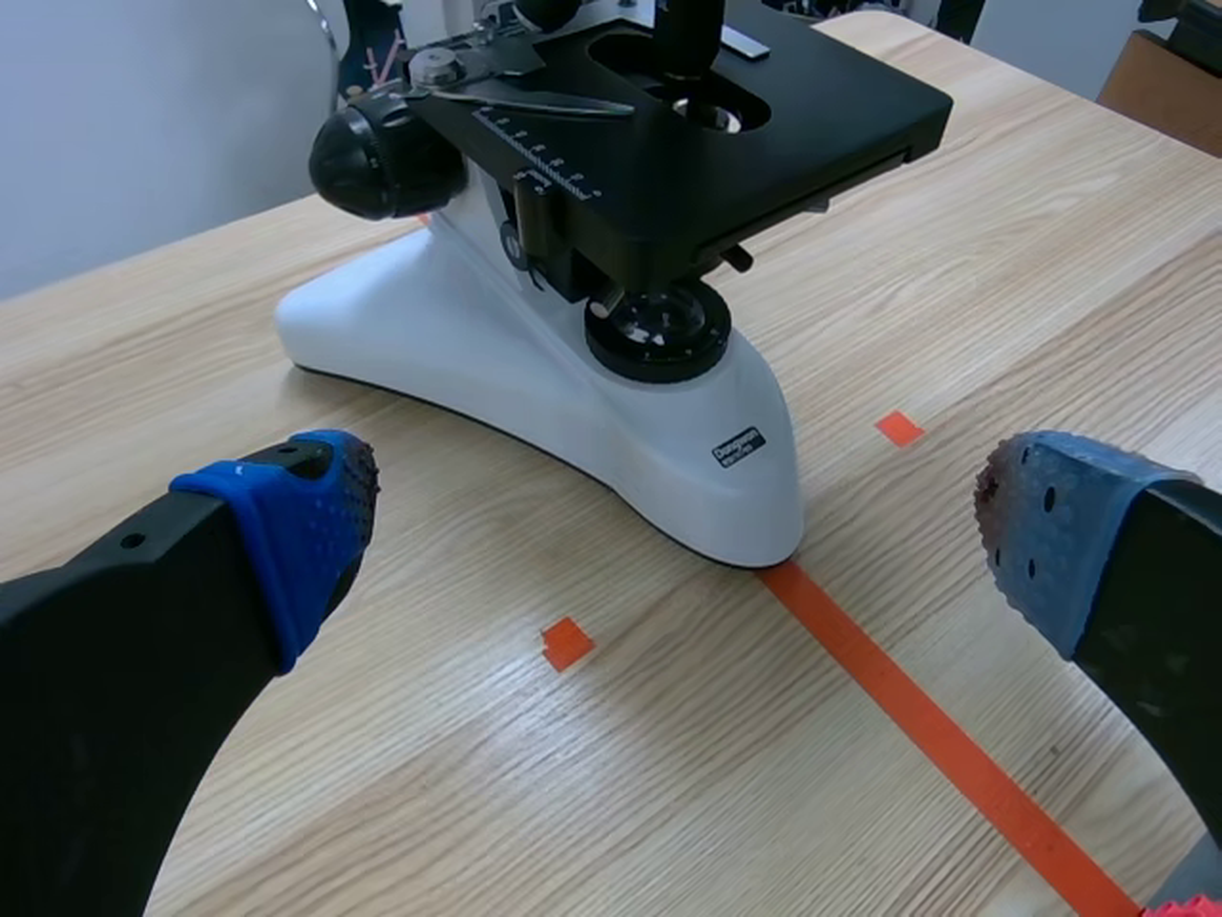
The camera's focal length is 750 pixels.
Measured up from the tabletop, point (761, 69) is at 18.9 centimetres.
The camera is 30.6 centimetres above the tabletop.
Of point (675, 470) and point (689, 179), point (675, 470) is lower.
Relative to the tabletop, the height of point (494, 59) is 18.9 centimetres.
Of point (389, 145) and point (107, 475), point (107, 475) is lower.
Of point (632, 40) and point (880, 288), point (880, 288) is lower.
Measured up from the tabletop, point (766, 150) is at 18.6 centimetres.
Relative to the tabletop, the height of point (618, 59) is 18.2 centimetres.
